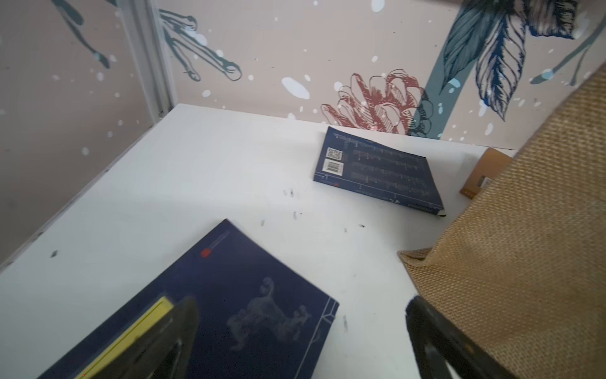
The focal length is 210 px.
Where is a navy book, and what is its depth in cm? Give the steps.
Location: (360, 166)
Edges: (320, 153), (436, 187)
Size in the image = sqrt((436 - 320)^2 + (187 - 153)^2) = 121 px
True size ≈ 18.5 cm
Depth = focal length * true size / size in the image = 210 * 18.5 / 121 = 32.1 cm
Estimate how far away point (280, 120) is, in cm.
43.8
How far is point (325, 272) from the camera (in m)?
0.213
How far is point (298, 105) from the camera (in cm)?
47.3
